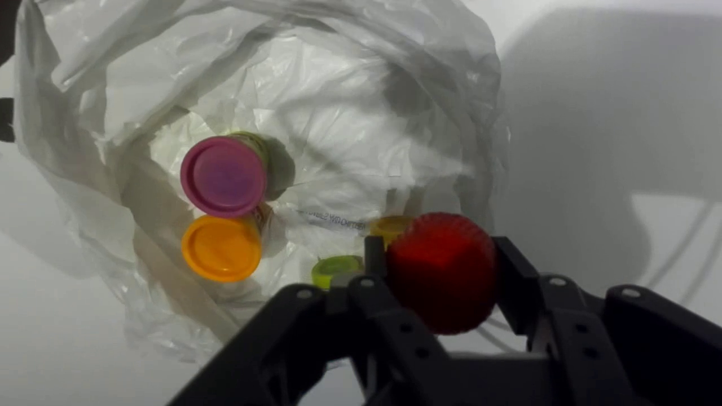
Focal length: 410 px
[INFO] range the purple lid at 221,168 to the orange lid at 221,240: 5.0 centimeters.
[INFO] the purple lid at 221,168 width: 5.1 centimeters.
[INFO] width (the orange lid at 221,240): 5.0 centimeters.
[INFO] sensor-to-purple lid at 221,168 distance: 25.3 centimeters.
